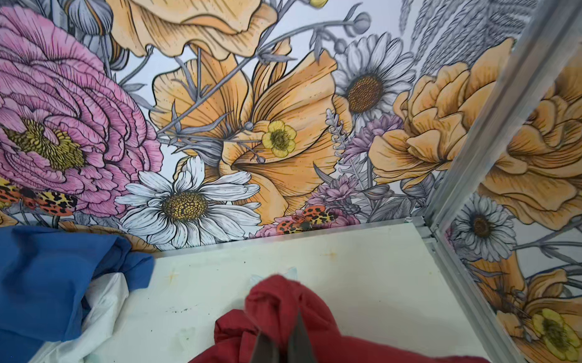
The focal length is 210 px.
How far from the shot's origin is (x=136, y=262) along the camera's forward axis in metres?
0.485

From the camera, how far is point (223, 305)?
415 mm

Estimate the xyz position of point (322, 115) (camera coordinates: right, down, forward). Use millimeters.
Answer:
(49, -96, 341)

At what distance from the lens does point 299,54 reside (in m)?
0.283

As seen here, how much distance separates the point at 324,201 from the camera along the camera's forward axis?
47.3cm

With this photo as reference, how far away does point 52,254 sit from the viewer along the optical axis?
394 millimetres

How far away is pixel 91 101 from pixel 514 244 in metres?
0.690

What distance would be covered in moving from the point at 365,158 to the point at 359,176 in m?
0.042

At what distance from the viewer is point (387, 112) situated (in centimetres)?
34.7

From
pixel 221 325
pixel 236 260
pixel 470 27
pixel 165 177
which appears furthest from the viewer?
pixel 236 260

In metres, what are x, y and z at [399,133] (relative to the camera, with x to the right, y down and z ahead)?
(0.187, -0.076, 0.374)

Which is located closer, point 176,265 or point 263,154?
point 263,154

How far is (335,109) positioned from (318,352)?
301mm

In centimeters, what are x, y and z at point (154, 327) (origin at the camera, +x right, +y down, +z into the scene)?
(-27.5, 27.6, 39.7)

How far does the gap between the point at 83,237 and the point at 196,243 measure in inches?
8.99

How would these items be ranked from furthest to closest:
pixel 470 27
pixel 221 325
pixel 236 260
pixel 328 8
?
pixel 236 260 > pixel 221 325 > pixel 470 27 > pixel 328 8

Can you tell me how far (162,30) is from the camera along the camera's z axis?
254 millimetres

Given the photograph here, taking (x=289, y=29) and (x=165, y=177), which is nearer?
(x=289, y=29)

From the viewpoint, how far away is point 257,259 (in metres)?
0.478

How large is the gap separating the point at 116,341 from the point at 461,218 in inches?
29.53

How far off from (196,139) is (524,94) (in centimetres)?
48.5

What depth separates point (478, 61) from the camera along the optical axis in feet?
1.020

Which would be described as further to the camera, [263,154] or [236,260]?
[236,260]
